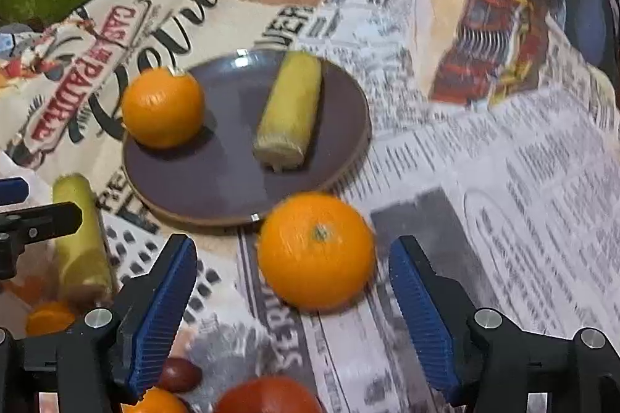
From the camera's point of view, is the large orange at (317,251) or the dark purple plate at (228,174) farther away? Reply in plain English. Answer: The dark purple plate is the farther one.
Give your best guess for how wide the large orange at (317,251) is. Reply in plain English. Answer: About 6.6 cm.
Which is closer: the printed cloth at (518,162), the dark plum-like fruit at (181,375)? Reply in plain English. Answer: It looks like the dark plum-like fruit is nearer.
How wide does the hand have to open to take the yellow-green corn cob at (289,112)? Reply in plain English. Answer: roughly 4.0 cm
